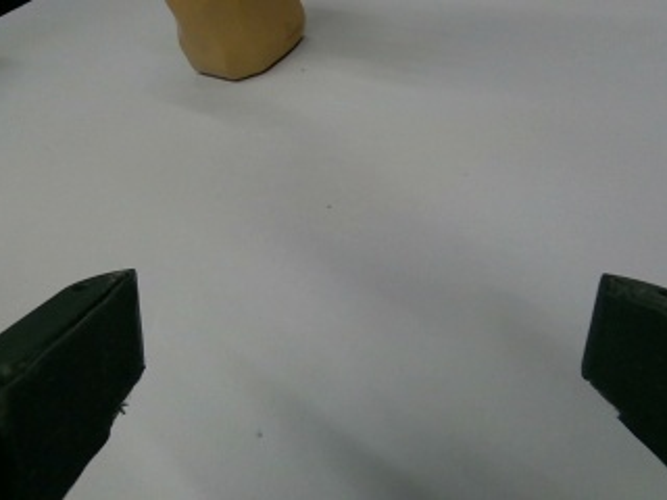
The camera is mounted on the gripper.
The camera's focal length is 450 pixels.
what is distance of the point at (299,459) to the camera 13 cm.
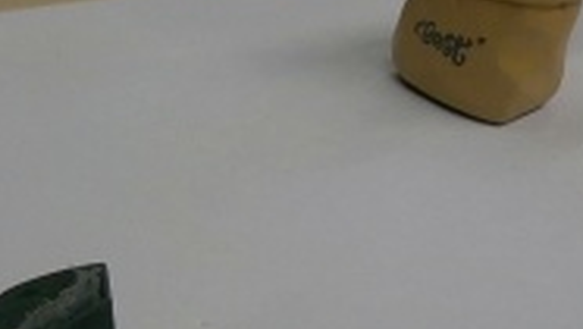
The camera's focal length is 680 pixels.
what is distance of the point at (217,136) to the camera 29 cm.
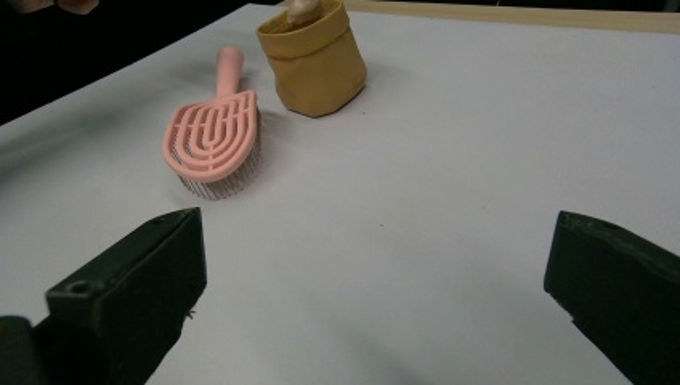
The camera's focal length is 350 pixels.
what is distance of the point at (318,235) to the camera 22 cm.
